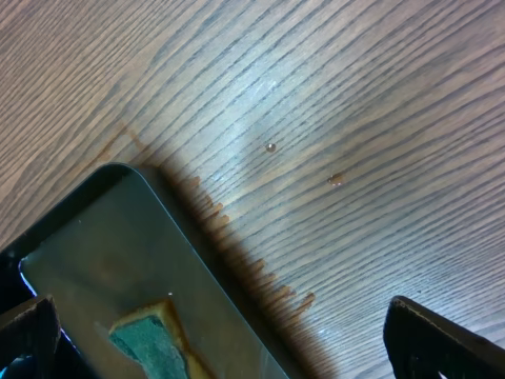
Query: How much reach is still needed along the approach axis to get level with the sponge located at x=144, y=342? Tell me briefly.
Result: 12 cm.
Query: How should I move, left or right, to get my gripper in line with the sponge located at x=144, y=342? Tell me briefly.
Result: Left, I think.
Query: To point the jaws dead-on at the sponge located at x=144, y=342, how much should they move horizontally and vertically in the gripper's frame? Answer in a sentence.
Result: You'd move 6 cm to the left and 15 cm down.
